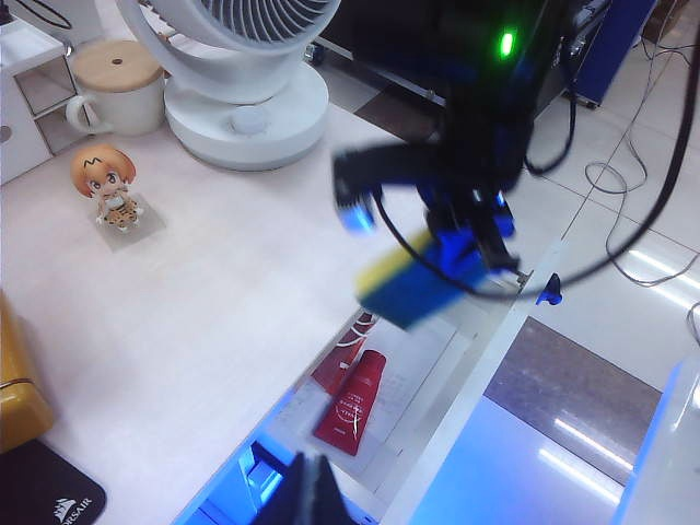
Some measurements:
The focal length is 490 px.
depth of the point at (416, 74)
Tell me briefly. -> That's 293 mm.
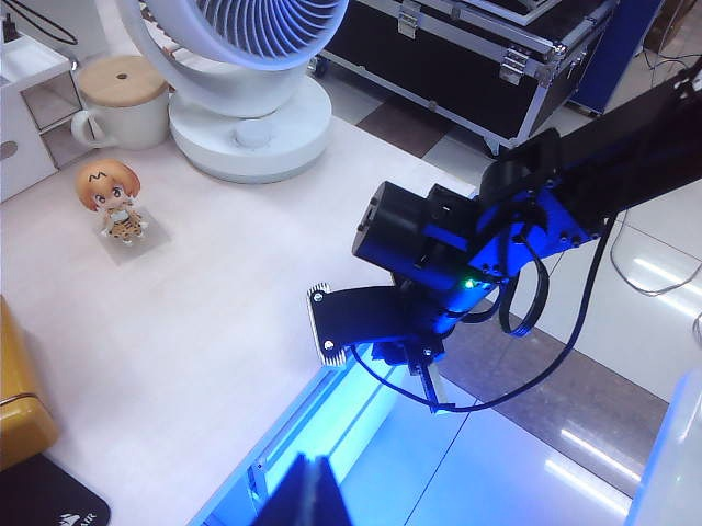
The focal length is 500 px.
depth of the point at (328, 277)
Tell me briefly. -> That's 546 mm.
